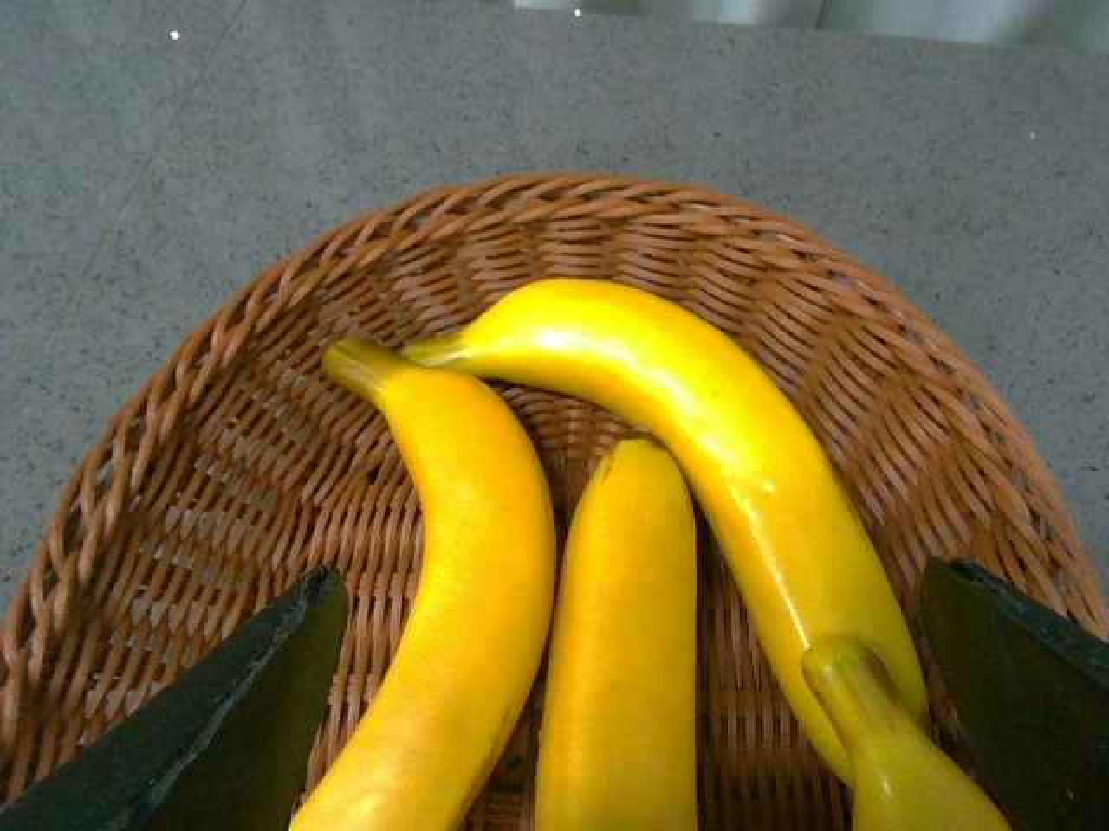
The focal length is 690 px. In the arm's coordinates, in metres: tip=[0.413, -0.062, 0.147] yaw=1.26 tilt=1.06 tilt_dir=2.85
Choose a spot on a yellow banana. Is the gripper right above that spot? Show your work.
Yellow banana: pixel (617, 736)
Spot straight below the gripper: (590, 682)
Gap right in the image ≈ 0.006 m
Gap up in the image ≈ -0.013 m
Image right, in the arm's axes = (cos(yaw), sin(yaw)) = (cos(1.26), sin(1.26)) = (0.306, 0.952)
Image up, in the arm's axes = (-sin(yaw), cos(yaw)) = (-0.952, 0.306)
Move = gap right · image right + gap up · image up = 0.006 · (0.306, 0.952) + (-0.013) · (-0.952, 0.306) = (0.014, 0.002) m
New position = tip + move = (0.413, -0.062) + (0.014, 0.002) = (0.427, -0.060) m
Distance to move = √(0.014² + 0.002²) = 0.014 m
Lined up (within 0.02 m)? 0.014 < 0.02, so yes
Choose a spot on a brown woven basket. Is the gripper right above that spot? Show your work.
Brown woven basket: pixel (239, 475)
Spot straight below the gripper: (590, 682)
Gap right in the image ≈ -0.106 m
Gap up in the image ≈ 0.059 m
Image right, in the arm's axes = (cos(yaw), sin(yaw)) = (cos(1.26), sin(1.26)) = (0.306, 0.952)
Image up, in the arm's axes = (-sin(yaw), cos(yaw)) = (-0.952, 0.306)
Move = gap right · image right + gap up · image up = -0.106 · (0.306, 0.952) + 0.059 · (-0.952, 0.306) = (-0.089, -0.083) m
New position = tip + move = (0.413, -0.062) + (-0.089, -0.083) = (0.324, -0.145) m
Distance to move = √((-0.089)² + (-0.083)²) = 0.122 m
Lined up (within 0.02 m)? 0.122 ≥ 0.02, so no
